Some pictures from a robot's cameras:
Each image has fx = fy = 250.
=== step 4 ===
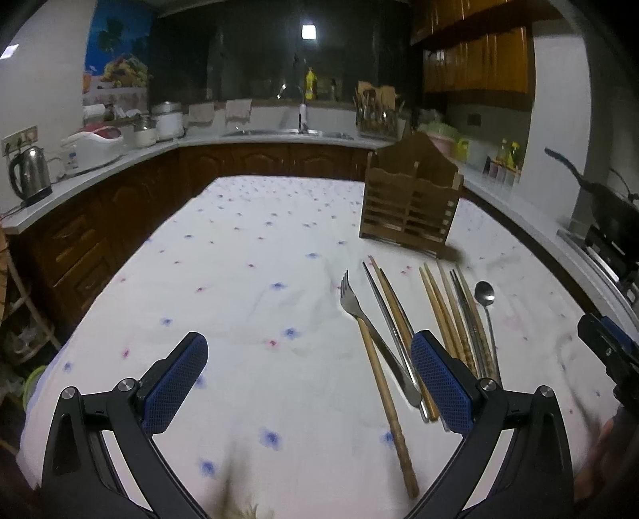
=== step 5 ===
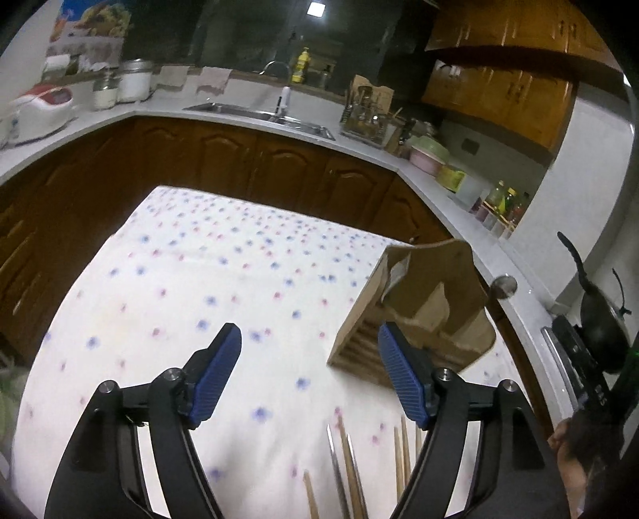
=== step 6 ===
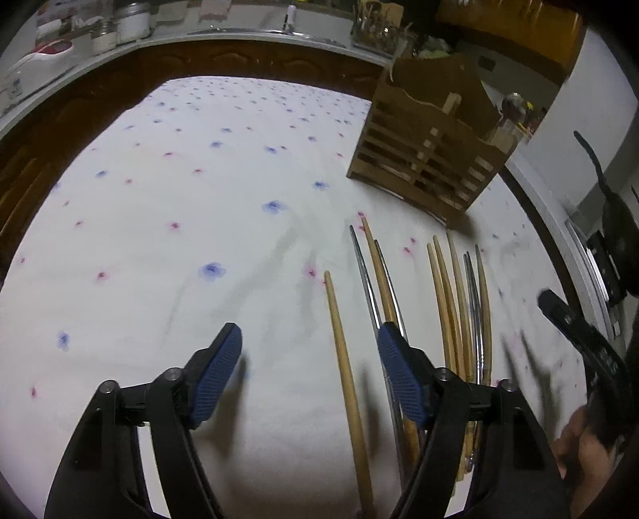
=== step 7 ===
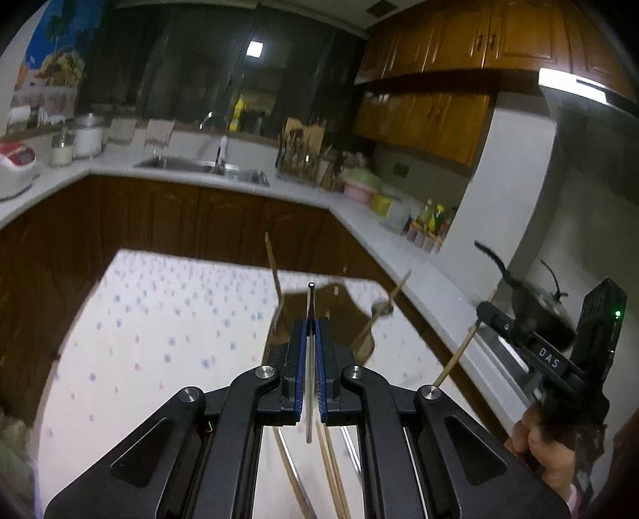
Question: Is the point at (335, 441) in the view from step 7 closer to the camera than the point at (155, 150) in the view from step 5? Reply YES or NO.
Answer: YES

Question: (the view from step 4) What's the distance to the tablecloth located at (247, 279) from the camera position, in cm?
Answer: 29 centimeters

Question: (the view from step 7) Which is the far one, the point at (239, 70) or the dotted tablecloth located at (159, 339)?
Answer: The point at (239, 70)

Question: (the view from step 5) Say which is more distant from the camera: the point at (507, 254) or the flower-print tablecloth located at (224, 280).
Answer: The point at (507, 254)

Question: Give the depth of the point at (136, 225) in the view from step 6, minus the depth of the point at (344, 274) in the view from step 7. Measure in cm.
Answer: -96 centimeters

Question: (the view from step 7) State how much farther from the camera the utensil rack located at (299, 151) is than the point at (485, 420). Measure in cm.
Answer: 115 centimeters

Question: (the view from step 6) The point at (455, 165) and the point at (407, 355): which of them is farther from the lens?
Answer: The point at (455, 165)

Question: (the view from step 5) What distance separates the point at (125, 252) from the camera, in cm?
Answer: 29 centimeters

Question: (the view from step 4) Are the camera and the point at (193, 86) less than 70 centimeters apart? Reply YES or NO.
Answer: NO

